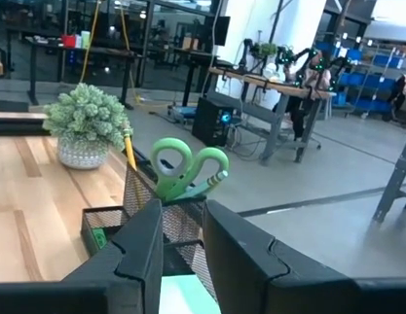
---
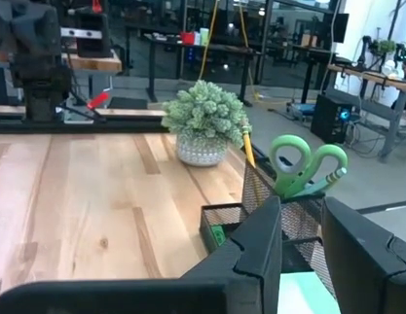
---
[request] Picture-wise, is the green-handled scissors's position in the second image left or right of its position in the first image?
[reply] right
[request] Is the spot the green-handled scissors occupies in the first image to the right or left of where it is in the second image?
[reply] left
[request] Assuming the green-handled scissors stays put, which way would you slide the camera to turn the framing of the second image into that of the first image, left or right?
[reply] right
